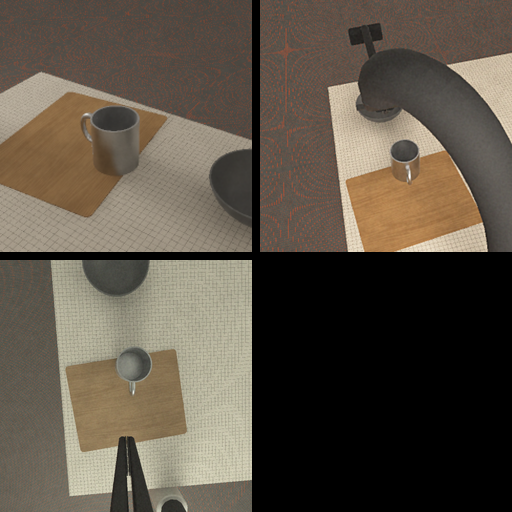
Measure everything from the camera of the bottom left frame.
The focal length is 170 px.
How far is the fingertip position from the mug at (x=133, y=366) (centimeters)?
around 33.0 cm
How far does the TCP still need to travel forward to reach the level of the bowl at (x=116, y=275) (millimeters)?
around 441 mm
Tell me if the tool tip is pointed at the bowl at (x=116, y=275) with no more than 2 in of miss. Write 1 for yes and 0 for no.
0
